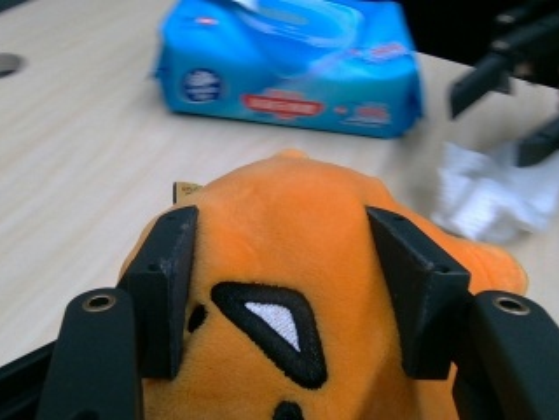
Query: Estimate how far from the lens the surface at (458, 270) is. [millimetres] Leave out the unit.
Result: 75
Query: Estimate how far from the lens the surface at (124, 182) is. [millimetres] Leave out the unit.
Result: 253
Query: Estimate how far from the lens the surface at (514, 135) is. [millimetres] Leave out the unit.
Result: 341
